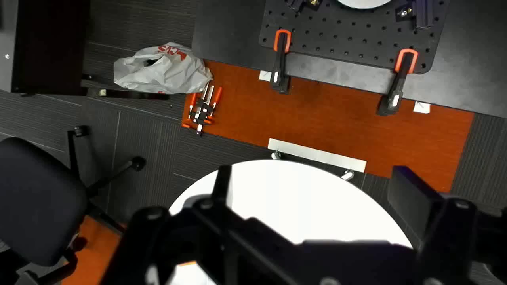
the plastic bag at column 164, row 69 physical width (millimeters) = 200
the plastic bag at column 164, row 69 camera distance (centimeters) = 115
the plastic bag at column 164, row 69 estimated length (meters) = 0.38
